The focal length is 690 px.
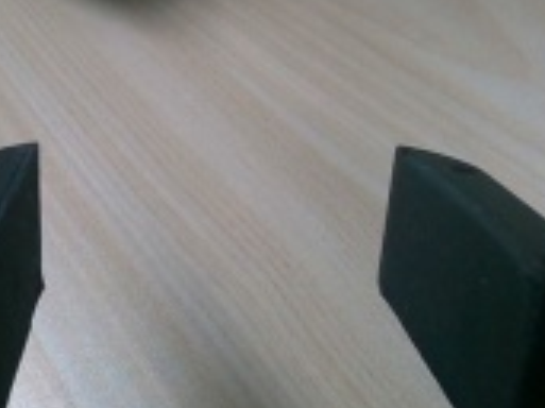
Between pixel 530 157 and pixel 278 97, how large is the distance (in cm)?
5.8

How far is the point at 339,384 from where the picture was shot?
14.5cm

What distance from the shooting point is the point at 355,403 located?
14.3 centimetres

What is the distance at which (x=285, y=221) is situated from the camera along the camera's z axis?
0.161 m

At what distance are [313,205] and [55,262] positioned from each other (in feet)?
0.203

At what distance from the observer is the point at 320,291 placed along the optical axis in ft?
0.503

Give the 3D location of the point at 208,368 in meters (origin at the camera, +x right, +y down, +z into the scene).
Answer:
(-0.014, 0.034, 0.147)

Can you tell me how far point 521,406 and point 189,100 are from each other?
0.119 meters

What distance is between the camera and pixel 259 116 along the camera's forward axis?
6.86 inches

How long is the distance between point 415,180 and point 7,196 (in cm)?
5.4

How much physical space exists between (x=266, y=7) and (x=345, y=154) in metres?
0.051

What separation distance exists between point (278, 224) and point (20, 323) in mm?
82

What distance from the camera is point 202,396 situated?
0.145 meters

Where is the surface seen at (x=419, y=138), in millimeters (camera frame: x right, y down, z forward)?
(33, -16, 169)

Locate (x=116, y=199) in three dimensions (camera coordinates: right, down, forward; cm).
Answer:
(-3.8, -0.1, 16.6)

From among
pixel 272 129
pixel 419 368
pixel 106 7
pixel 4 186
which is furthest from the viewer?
pixel 106 7

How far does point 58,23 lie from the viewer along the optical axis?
0.194 m

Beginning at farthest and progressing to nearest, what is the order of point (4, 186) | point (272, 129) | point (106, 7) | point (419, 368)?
point (106, 7) > point (272, 129) > point (419, 368) > point (4, 186)

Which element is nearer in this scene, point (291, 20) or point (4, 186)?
point (4, 186)

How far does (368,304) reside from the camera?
15.2 centimetres

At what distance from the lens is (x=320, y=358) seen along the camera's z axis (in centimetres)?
14.7

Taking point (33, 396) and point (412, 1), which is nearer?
point (33, 396)
